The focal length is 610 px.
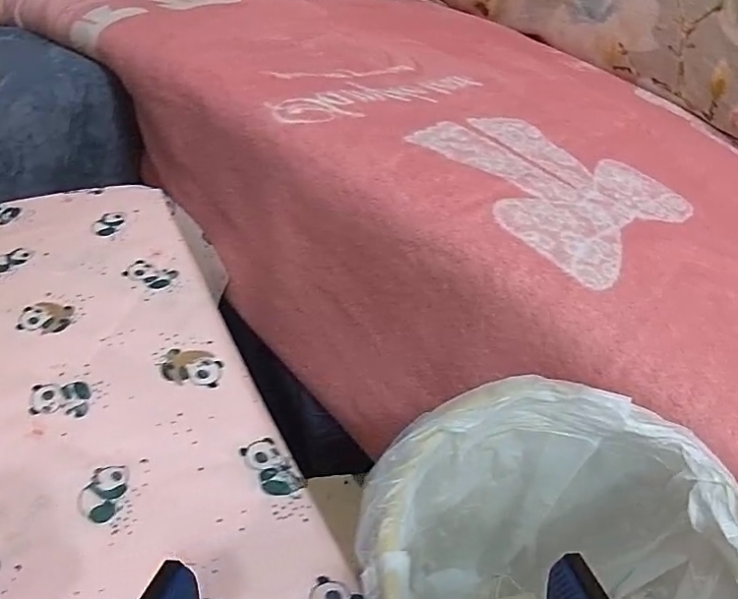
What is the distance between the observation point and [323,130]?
1.620 ft

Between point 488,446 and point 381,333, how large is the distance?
160mm

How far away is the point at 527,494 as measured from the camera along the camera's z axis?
40.1 cm

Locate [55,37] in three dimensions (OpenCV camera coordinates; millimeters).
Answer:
(-435, -390, 724)

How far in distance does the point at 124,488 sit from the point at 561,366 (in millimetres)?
277

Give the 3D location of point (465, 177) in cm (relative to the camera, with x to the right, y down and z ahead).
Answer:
(7.5, -9.7, 46.6)

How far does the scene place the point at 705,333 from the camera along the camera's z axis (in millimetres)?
405

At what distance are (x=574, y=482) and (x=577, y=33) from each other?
84.4 cm

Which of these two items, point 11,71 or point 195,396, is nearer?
point 195,396

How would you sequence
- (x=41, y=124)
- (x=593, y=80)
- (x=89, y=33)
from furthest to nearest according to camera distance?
1. (x=593, y=80)
2. (x=89, y=33)
3. (x=41, y=124)

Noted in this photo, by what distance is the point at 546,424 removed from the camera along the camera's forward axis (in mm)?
355

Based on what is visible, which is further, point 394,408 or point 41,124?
point 41,124

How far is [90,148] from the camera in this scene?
2.260 feet

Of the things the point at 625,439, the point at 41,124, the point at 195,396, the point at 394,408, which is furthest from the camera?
the point at 41,124

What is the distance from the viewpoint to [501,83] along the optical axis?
0.71 metres

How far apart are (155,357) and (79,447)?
73mm

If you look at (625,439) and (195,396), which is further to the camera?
(625,439)

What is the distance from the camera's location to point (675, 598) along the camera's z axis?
32.5 cm

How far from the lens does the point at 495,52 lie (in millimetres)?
818

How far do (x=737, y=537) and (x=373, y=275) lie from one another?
321mm

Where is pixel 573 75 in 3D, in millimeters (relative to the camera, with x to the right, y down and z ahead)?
(300, -346, 833)

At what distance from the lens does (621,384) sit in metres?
0.36

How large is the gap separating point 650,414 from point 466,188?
214 millimetres
